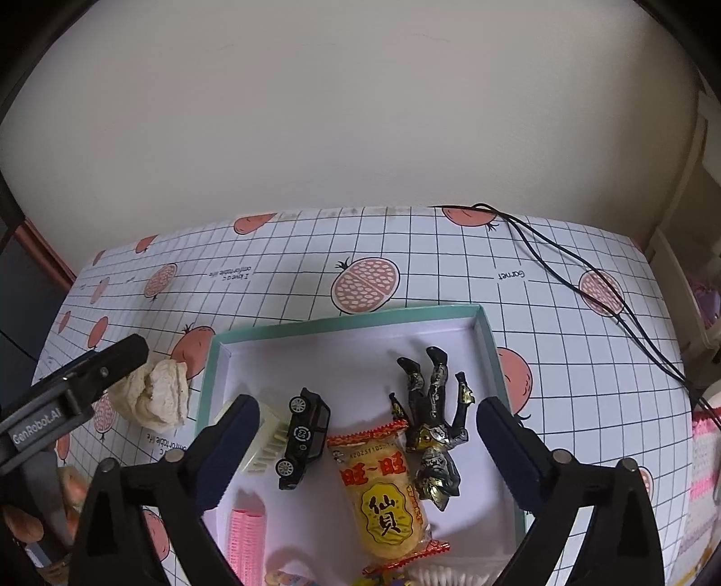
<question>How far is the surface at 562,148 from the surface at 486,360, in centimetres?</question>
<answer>approximately 29.7 centimetres</answer>
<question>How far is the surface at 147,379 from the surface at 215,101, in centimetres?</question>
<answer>approximately 36.2 centimetres</answer>
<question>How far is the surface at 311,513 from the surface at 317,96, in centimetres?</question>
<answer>approximately 41.9 centimetres</answer>
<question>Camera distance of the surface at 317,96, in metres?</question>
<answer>approximately 0.253 metres</answer>
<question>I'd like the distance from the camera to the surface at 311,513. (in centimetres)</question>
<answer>approximately 16.0 centimetres</answer>
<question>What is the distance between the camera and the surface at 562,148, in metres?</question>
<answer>approximately 0.236 metres</answer>
